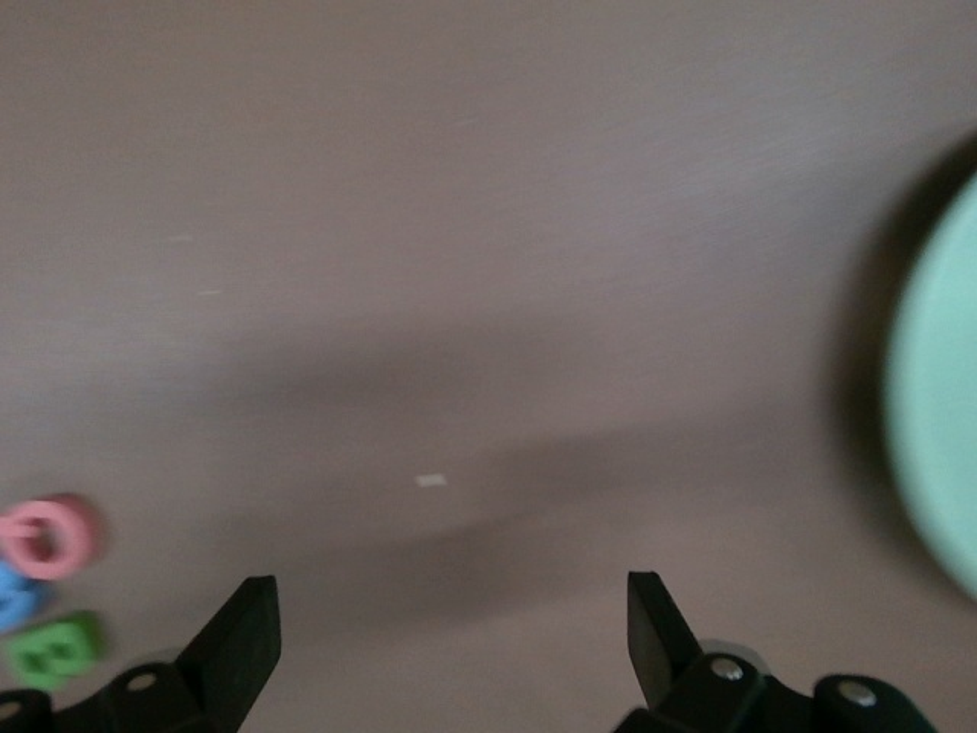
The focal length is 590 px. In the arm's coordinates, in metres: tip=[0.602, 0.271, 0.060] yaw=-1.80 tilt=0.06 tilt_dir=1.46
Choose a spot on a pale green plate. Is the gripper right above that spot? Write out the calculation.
Pale green plate: pixel (931, 367)
Going straight down, the gripper lands at: (471, 504)
Gap right in the image ≈ 0.161 m
Gap up in the image ≈ 0.053 m
Image right, in the arm's axes = (cos(yaw), sin(yaw)) = (cos(-1.80), sin(-1.80)) = (-0.227, -0.974)
Image up, in the arm's axes = (-sin(yaw), cos(yaw)) = (0.974, -0.227)
Move = gap right · image right + gap up · image up = 0.161 · (-0.227, -0.974) + 0.053 · (0.974, -0.227) = (0.015, -0.169) m
Goal = tip + move = (0.602, 0.271) + (0.015, -0.169) = (0.617, 0.102) m
Distance to move = √(0.015² + (-0.169)²) = 0.170 m
Lined up (within 0.02 m)? 0.170 ≥ 0.02, so no
